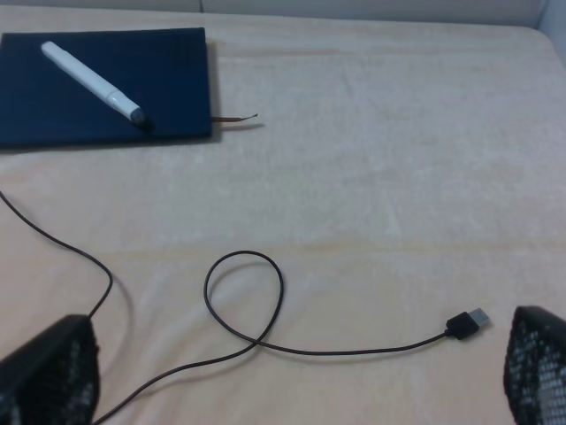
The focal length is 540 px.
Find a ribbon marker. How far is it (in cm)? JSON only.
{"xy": [233, 119], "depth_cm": 52.4}
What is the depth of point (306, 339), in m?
0.386
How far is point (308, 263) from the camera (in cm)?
42.7
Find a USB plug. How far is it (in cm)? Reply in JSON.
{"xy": [467, 320], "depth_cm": 39.1}
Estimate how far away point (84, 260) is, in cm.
42.0
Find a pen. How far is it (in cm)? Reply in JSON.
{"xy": [92, 81], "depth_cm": 50.9}
